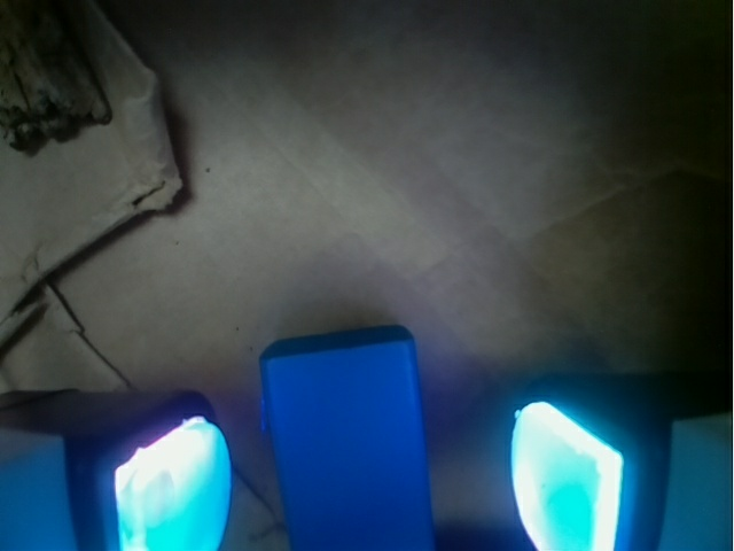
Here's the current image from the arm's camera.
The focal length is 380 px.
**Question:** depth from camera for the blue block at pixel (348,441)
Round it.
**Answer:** around 7 centimetres

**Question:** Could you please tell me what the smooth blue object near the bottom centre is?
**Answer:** It looks like a plain rectangular block.

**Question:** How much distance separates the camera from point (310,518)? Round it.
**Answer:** around 7 centimetres

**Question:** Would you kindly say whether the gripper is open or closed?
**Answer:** It is open.

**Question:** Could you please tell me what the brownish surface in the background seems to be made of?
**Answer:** It seems to be made of cardboard or thick brown paper.

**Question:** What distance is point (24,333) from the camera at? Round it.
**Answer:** around 8 centimetres

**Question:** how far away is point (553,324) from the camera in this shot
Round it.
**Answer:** around 8 centimetres

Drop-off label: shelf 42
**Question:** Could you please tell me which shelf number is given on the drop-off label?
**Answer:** The drop-off label gives shelf 42.

